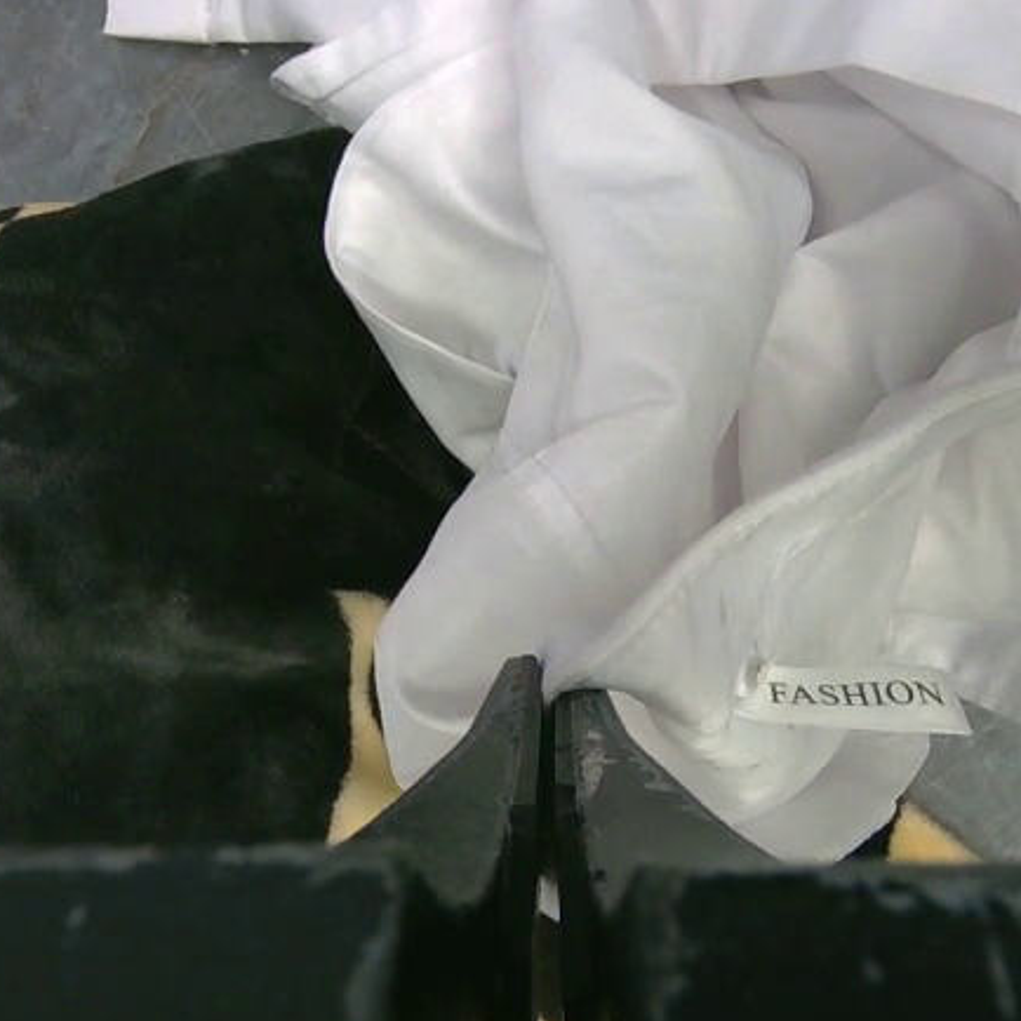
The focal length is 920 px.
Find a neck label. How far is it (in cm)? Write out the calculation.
Pixel: (871, 699)
Edge pixels: (740, 691), (958, 702)
Apparent size = sqrt((958 - 740)^2 + (702 - 691)^2) = 218 px
Actual size ≈ 3.6 cm
Distance = focal length * actual size / apparent size = 920 * 3.6 / 218 = 15.2 cm
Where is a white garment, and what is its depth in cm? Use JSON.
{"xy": [803, 311], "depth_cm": 26.4}
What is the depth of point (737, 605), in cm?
14.8
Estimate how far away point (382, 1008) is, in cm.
3.2
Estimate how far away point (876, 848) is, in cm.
31.5
